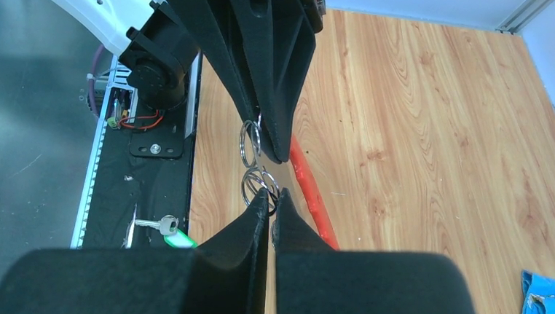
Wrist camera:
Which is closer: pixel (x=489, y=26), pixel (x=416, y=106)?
Pixel (x=416, y=106) is the nearer one.
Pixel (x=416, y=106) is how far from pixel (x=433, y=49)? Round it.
They're about 16 cm apart.
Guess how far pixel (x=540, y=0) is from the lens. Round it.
That's 67 cm.
